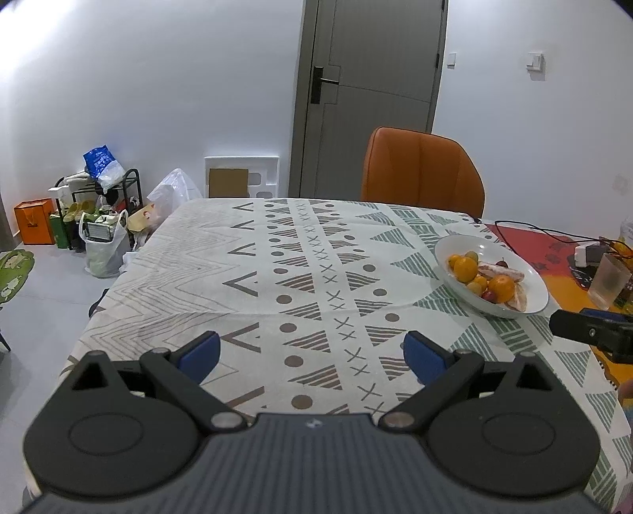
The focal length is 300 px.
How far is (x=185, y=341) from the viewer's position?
0.908ft

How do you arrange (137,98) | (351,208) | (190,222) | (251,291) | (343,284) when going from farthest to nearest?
(137,98) > (351,208) > (190,222) > (343,284) > (251,291)

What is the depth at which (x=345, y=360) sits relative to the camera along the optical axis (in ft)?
0.93

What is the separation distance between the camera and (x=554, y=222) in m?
0.83

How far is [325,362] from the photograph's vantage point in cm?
27.9

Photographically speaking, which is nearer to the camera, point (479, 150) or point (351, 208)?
point (351, 208)

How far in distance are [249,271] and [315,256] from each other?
101 millimetres

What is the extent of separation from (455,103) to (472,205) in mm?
931

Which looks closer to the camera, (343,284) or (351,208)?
(343,284)

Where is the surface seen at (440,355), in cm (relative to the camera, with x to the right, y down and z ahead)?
(4.9, 3.6, 10.3)

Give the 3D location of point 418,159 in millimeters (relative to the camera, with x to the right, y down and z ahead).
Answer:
(346, -345, 883)

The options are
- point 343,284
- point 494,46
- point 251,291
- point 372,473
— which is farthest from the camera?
point 494,46

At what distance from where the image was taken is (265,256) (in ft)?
1.37

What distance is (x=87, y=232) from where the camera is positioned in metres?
1.37

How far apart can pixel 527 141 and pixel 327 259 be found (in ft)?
3.67

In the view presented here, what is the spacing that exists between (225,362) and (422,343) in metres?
0.20

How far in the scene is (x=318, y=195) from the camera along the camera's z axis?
1857 millimetres

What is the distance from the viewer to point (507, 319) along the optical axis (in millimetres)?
351

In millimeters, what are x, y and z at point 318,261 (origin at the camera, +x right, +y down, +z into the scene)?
(7, -4, 415)

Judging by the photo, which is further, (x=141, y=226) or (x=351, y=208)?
(x=141, y=226)

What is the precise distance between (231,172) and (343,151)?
693mm

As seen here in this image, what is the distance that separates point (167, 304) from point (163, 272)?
70mm

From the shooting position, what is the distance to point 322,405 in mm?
236
